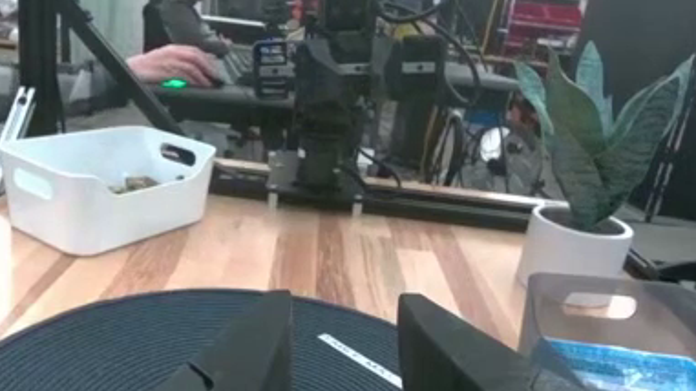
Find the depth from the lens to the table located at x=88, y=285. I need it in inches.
About 19.0 inches.
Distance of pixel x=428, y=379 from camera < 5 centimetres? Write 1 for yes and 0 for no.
0
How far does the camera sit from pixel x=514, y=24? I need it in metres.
The depth is 4.088 metres.
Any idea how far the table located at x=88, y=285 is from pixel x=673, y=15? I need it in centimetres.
I'd say 399.5 centimetres.
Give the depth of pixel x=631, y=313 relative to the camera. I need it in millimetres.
The camera is 461 millimetres from pixel x=631, y=313.
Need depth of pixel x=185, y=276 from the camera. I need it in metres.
Somewhere near 0.526 metres.
